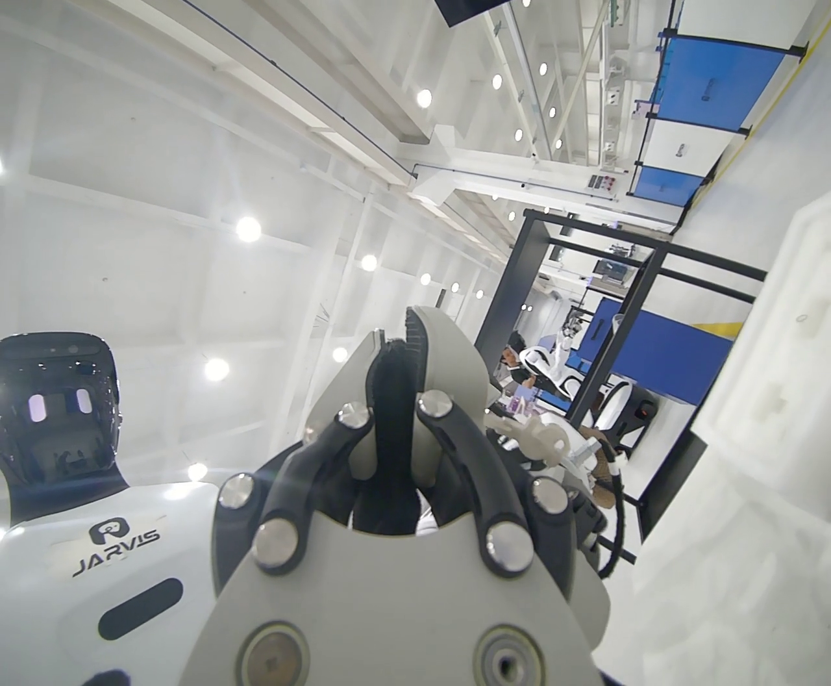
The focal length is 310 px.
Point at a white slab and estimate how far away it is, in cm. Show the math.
Position in the image: (685, 149)
Edge pixels: (649, 141), (719, 155)
Span in the image = √((719 − 649)² + (155 − 141)²) = 71 px
Real span ≈ 69.9 cm
Depth = focal length × real span / span in the image = 310 × 69.9 / 71 = 305.2 cm
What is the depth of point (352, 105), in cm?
319.0
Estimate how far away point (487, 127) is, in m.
4.519
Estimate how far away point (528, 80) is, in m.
4.073
